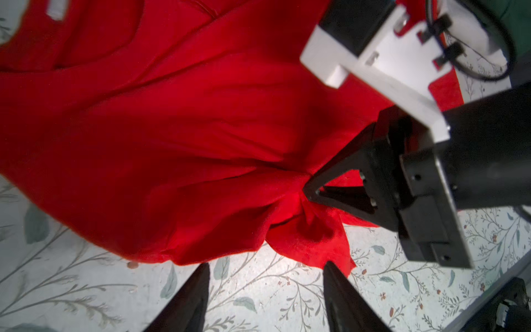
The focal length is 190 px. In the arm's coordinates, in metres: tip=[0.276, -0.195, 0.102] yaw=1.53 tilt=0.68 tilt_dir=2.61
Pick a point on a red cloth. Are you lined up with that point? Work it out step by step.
Red cloth: pixel (170, 125)
Spot straight below the gripper: (238, 244)
Offset right in the picture ~ -0.055 m
Offset up in the picture ~ 0.093 m
Picture right, in the arm's axes = (cos(yaw), sin(yaw)) = (cos(1.53), sin(1.53)) = (0.041, 0.999)
Picture up, in the arm's axes = (-sin(yaw), cos(yaw)) = (-0.999, 0.041)
Move = offset right * picture right + offset up * picture up = -0.055 * (0.041, 0.999) + 0.093 * (-0.999, 0.041) = (-0.095, -0.051) m
Goal = tip + move = (0.276, -0.195) + (-0.095, -0.051) = (0.181, -0.246) m
Distance to move = sqrt((-0.095)**2 + (-0.051)**2) = 0.108 m
Lined up (within 0.02 m)? 0.108 >= 0.02, so no
